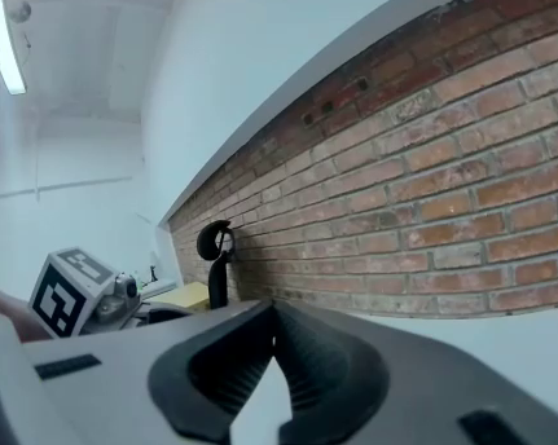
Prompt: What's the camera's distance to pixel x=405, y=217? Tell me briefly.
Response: The depth is 40.5 centimeters.

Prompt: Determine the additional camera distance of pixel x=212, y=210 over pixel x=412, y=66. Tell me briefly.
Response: That's about 83.4 centimeters.

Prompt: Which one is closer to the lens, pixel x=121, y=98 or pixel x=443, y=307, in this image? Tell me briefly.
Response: Pixel x=443, y=307 is nearer the lens.

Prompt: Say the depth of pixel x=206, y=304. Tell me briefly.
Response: Around 114.3 centimeters.

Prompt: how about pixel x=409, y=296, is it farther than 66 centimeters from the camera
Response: no

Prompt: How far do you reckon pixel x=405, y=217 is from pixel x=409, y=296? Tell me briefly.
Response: About 20.3 centimeters, straight-line.

